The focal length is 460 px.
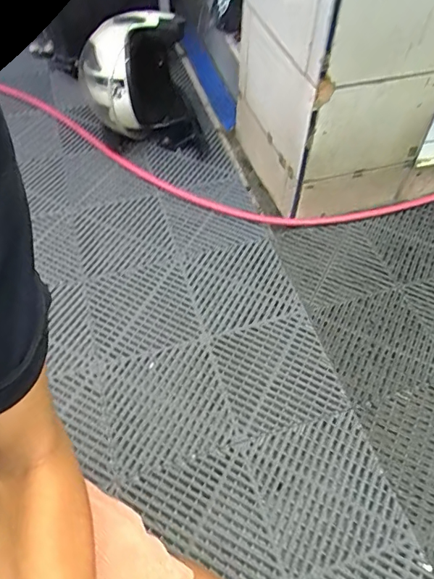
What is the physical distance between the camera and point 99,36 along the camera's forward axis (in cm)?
100.5

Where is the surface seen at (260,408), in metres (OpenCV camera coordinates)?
(0.072, 0.196, 0.767)

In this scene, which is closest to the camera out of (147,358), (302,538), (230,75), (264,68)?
(302,538)

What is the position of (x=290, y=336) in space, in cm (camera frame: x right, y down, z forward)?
(13.3, 8.6, 84.3)

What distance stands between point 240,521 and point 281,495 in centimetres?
7.2

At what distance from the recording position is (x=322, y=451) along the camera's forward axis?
730 millimetres

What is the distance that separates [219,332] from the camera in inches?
33.65

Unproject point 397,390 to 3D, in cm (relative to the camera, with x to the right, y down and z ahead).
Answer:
(30.6, 17.2, 78.7)

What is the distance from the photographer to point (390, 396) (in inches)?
30.74

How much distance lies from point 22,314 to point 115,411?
514 millimetres

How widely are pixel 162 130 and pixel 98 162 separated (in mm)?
184

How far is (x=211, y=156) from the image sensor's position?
1.132 meters

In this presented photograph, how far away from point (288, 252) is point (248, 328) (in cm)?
20.1

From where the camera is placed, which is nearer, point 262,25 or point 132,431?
point 132,431

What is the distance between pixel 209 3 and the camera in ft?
3.956

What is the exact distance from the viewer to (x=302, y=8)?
2.463 ft

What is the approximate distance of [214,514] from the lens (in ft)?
2.236

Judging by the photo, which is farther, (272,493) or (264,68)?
(264,68)

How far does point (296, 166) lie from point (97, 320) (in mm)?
485

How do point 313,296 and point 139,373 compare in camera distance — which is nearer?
point 139,373

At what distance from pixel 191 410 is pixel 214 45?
117.0cm

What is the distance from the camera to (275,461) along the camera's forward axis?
0.720m

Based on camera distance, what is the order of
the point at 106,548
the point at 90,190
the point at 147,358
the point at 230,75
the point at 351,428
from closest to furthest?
the point at 106,548, the point at 351,428, the point at 147,358, the point at 90,190, the point at 230,75
